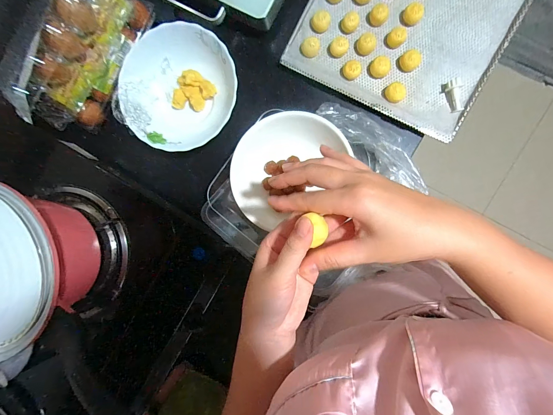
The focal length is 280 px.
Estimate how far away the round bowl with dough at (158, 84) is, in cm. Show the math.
Edges: (177, 21), (177, 151)
True size ≈ 21.8 cm
Size in pixels = 151 − 21 = 130 px
Depth = focal length × true size ÷ size in pixels = 280 × 21.8 ÷ 130 = 47.0 cm
